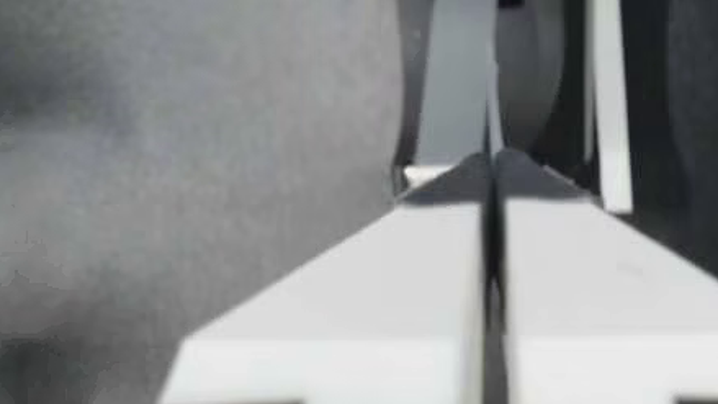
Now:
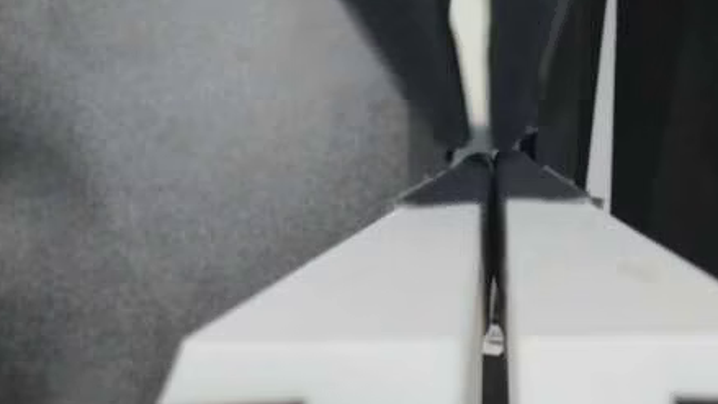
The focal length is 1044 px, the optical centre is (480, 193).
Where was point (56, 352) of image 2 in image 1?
[101, 287]
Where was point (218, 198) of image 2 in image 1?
[242, 112]
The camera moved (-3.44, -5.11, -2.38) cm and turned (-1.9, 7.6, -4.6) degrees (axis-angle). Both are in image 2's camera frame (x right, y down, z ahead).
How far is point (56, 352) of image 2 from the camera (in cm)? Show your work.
Same point in image 1: (101, 287)
Lens distortion: small
With the camera's turn undone = (101, 287) rotated by (1.9, -7.6, 4.6) degrees = (-69, 219)
Shift in y = 219 - 352 = -133 px
Pixels from centre = 219 - 193 = 26 px
Depth = (focal length * move down - pixels from centre * move ahead) / shift = (1044 * (-5.11) - 26 * (-2.38)) / (-133) = (-5334.84 - (-61.88)) / (-133) = -5272.96 / (-133) = 39.6 cm
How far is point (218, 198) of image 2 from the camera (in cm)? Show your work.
Same point in image 1: (242, 112)
Lens distortion: small
With the camera's turn undone = (242, 112) rotated by (1.9, -7.6, 4.6) degrees = (99, 48)
Shift in y = 48 - 198 = -150 px
Pixels from centre = 48 - 193 = -145 px
Depth = (focal length * move down - pixels from centre * move ahead) / shift = (1044 * (-5.11) - (-145) * (-2.38)) / (-150) = (-5334.84 - 345.1) / (-150) = -5679.94 / (-150) = 37.9 cm
